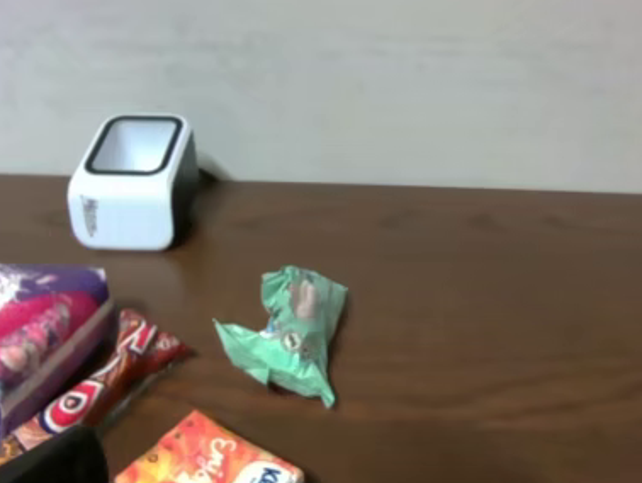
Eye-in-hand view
Question: If the gripper must move toward the red snack packet at (146, 347), should it shift right or left in this view?
[A] left
[B] right
Answer: A

Question: From the camera's viewpoint, should the pale green packet at (279, 354) be moved right or left to close the sideways gap to the red snack packet at (146, 347)?
[A] right
[B] left
Answer: B

